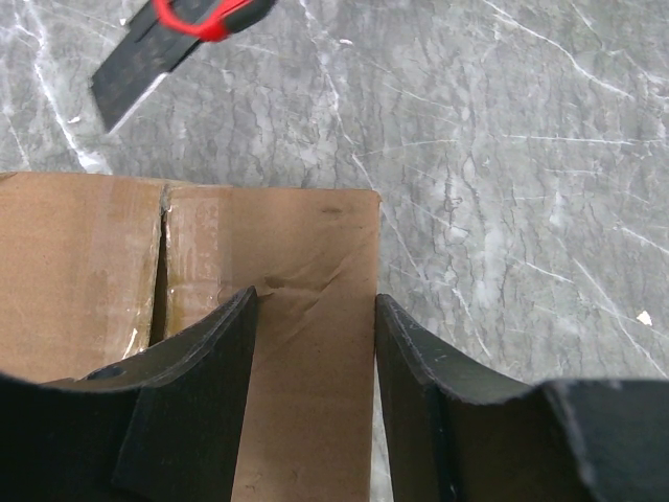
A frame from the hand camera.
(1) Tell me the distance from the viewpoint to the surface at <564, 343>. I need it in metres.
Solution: Roughly 0.248 m from the viewpoint.
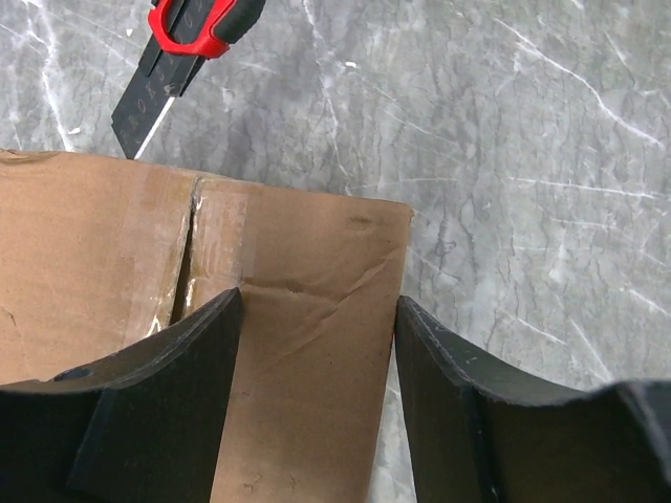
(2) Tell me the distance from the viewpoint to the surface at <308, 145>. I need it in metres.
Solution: Roughly 0.261 m from the viewpoint.
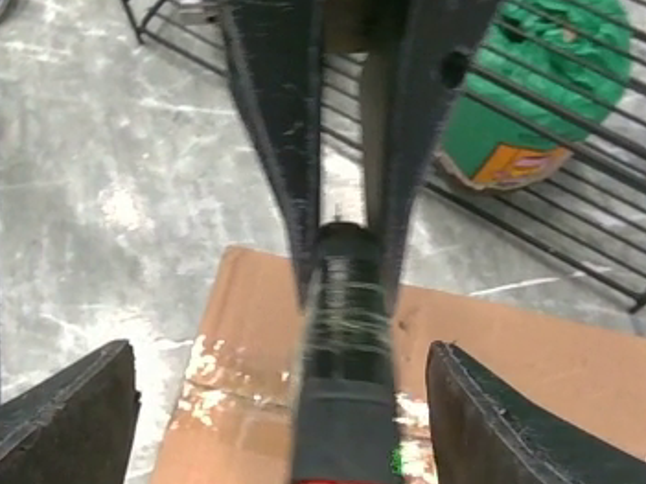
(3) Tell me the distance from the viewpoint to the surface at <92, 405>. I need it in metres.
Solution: Roughly 0.122 m from the viewpoint.
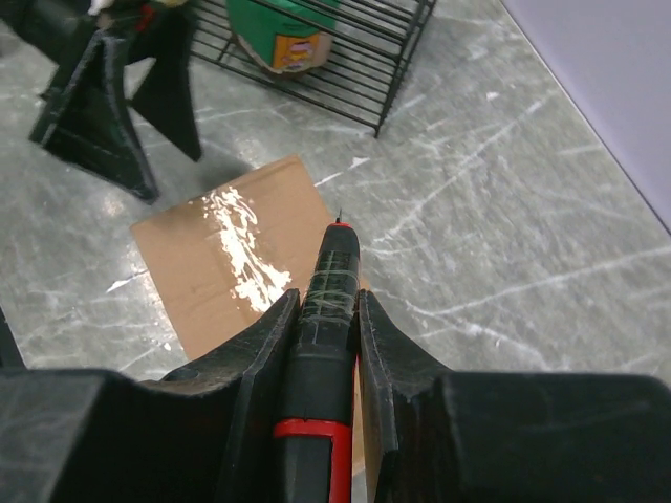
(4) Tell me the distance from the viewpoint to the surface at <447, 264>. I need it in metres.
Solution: Roughly 0.473 m from the viewpoint.
